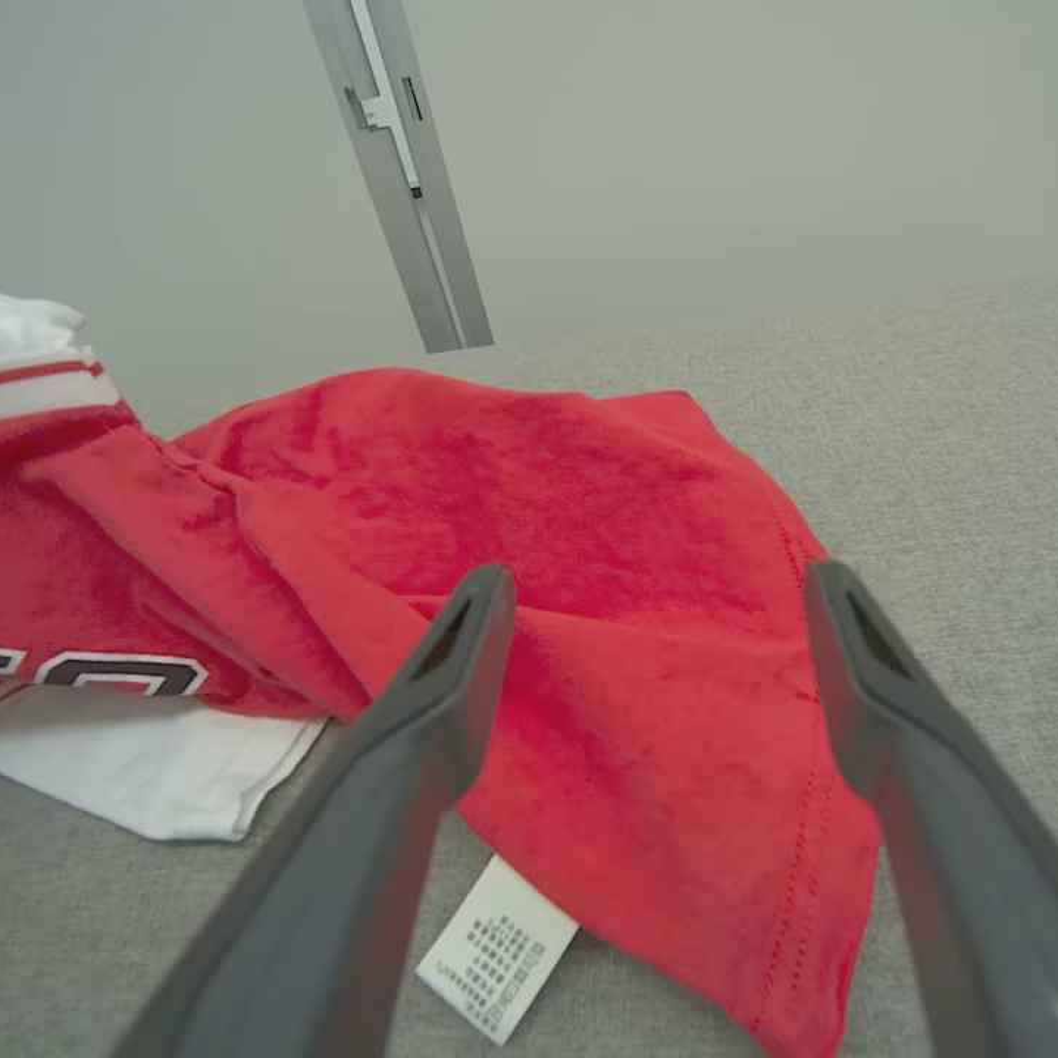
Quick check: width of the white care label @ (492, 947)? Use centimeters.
~2.7 cm

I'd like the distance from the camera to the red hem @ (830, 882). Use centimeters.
~15.3 cm

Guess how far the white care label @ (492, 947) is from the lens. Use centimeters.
~16.8 cm

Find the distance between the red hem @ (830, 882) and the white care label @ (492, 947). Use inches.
~3.1 in

